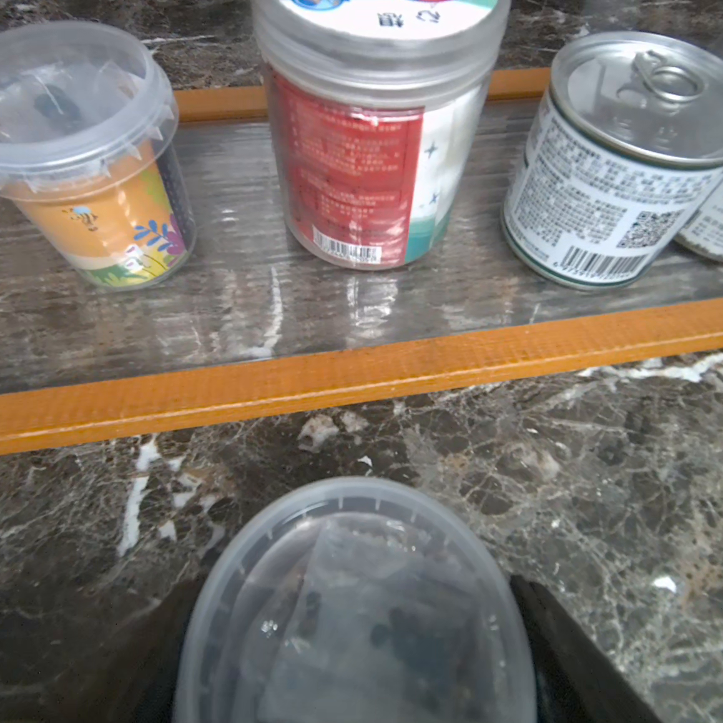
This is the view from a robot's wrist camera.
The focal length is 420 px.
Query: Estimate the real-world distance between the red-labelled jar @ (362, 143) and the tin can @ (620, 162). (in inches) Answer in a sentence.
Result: The red-labelled jar @ (362, 143) and the tin can @ (620, 162) sit about 3.5 inches from each other.
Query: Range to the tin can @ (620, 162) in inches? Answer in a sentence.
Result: The distance between the camera and the tin can @ (620, 162) comes out to 5.7 inches.
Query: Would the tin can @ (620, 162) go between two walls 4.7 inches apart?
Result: yes
